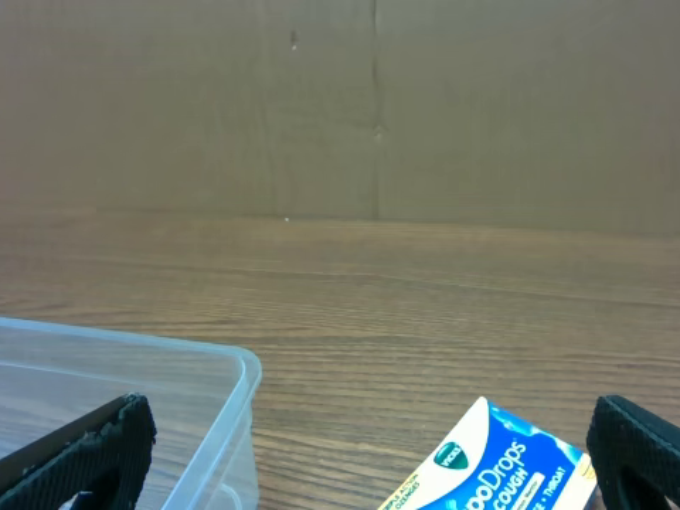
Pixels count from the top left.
Input: lateral offset of the container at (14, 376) from the end effector's fingertips. (in mm) A rough figure will do.
Output: left 223 mm
Input: How far back from the lens is the container in mm? A rough figure will do.
Output: around 289 mm
